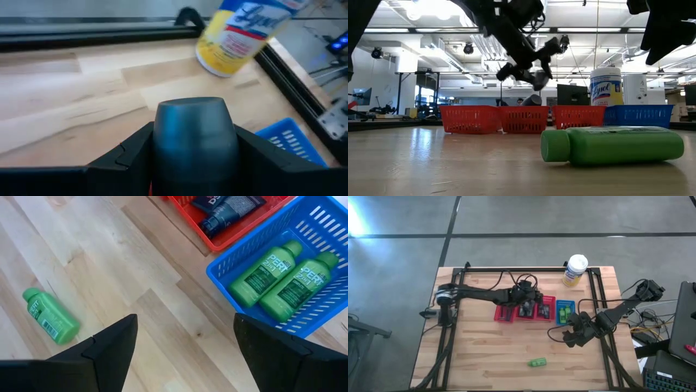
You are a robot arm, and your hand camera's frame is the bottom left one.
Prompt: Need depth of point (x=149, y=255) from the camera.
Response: 10.4 inches

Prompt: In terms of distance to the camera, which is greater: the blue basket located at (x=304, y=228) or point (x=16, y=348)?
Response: Point (x=16, y=348)

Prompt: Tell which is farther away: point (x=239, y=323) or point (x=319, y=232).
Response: Point (x=319, y=232)

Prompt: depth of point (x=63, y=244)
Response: 11.4 inches

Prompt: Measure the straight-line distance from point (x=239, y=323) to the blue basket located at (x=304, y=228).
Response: 7.9 inches

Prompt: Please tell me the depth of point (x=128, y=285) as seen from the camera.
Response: 10.3 inches

